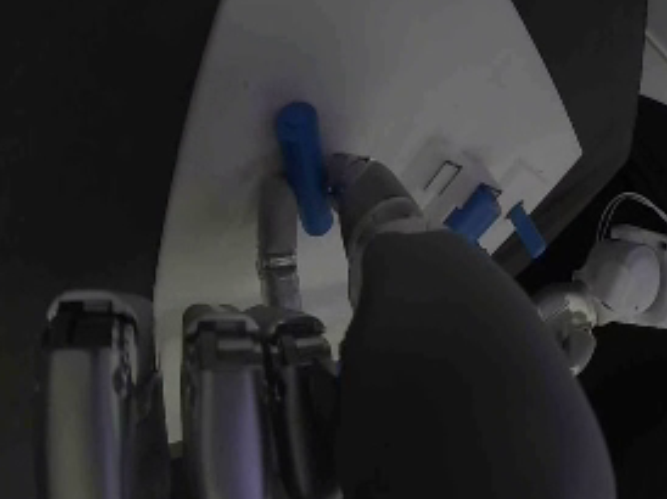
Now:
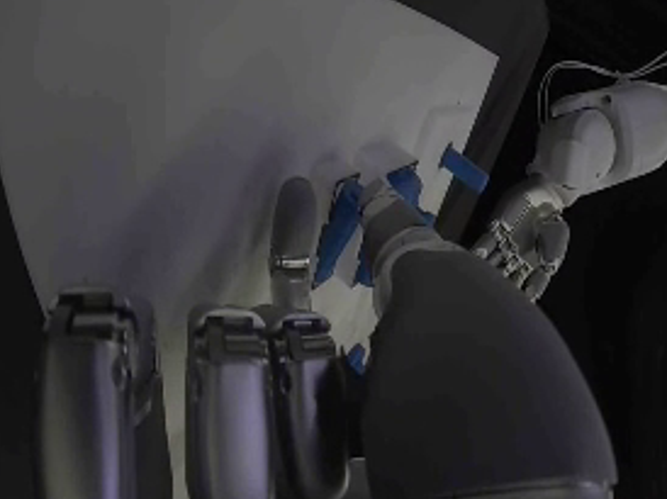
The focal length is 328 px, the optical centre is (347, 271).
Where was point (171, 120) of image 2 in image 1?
[362, 14]
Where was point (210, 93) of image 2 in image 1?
[395, 17]
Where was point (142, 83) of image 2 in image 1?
out of view
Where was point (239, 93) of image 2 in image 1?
[412, 34]
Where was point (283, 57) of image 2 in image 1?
[449, 31]
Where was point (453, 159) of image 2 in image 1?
[520, 216]
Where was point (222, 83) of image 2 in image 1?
[405, 17]
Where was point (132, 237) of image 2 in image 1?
[287, 84]
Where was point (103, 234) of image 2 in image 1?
[269, 63]
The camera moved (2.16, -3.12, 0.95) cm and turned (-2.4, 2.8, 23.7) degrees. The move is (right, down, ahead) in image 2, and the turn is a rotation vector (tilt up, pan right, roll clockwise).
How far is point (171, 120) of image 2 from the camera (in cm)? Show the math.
Match in image 1: (362, 14)
Lens distortion: too large to triangulate
Depth: about 7.9 cm
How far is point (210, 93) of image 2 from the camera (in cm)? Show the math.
Match in image 1: (395, 17)
Lens distortion: too large to triangulate
Depth: about 8.5 cm
